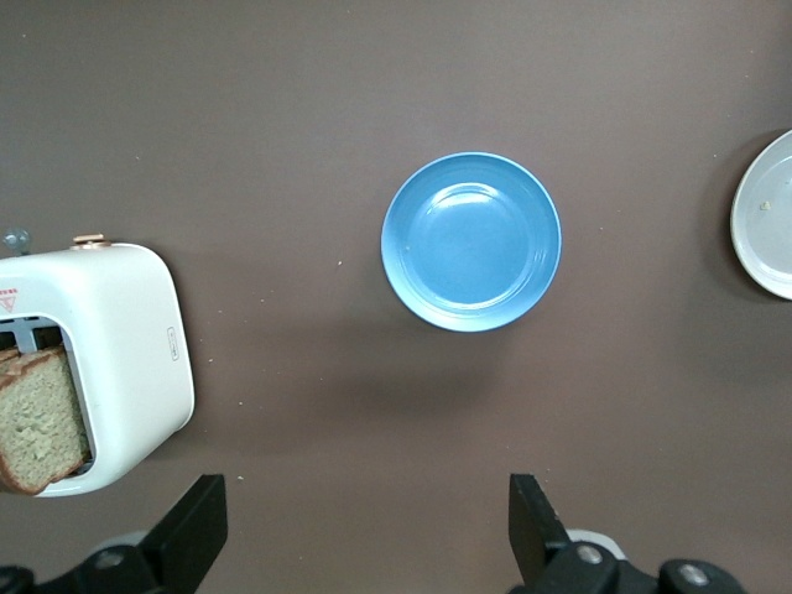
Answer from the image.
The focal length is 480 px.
On which side of the toaster, right or left as the camera sees it, should a brace go so it doesn't tip when the gripper pulls it sideways?
Answer:
right
Seen from the wrist camera, should the robot steer its gripper right or left to approach the toaster?
Answer:
left
